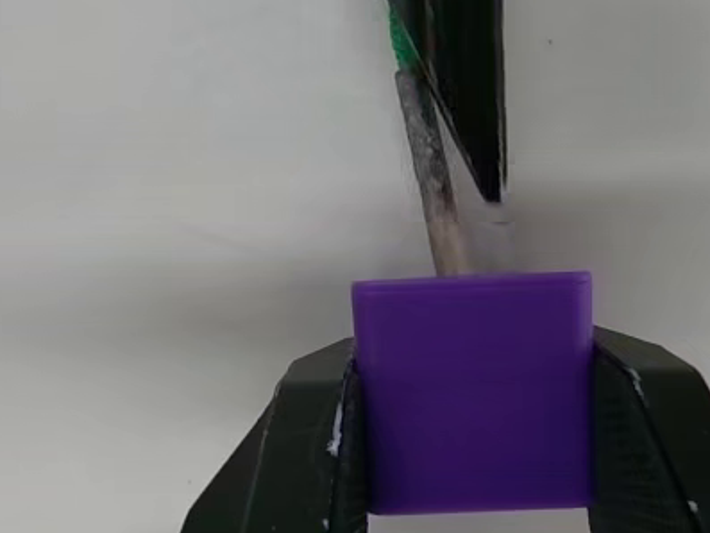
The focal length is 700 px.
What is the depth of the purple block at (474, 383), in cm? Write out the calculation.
Real span ≈ 2.8 cm
Endpoints: (470, 278), (481, 511)
Span in pixels = √((481 - 470)² + (511 - 278)²) = 233 px
Depth = focal length · real span / span in pixels = 700 · 2.8 / 233 = 8.4 cm
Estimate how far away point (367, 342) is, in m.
0.084
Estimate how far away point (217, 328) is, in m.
0.109
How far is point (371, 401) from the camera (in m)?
0.084
